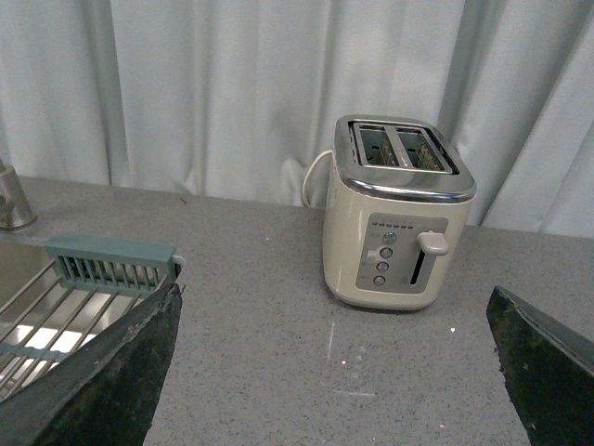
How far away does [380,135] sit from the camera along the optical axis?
0.513m

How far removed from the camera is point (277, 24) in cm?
52.1

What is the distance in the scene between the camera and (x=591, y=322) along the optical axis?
1.580ft

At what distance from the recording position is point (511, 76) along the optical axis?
514mm

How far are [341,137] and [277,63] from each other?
0.171 metres

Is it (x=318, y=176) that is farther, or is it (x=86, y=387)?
(x=318, y=176)

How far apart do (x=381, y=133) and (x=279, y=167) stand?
204 millimetres

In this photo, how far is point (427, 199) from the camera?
1.227ft

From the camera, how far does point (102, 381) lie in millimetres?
66

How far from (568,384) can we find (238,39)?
1.887ft

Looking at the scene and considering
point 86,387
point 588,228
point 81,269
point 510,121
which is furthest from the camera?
point 588,228

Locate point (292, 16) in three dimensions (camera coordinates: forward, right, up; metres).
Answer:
(0.517, -0.005, 0.298)

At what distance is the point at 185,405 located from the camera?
0.357m

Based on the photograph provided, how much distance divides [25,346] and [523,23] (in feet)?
2.426

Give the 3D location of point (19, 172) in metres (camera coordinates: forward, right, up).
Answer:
(0.702, -0.530, 0.108)

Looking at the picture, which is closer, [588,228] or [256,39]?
[256,39]

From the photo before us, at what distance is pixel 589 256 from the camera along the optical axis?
603 millimetres

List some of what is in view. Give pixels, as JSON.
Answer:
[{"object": "wire dish rack", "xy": [84, 297]}]
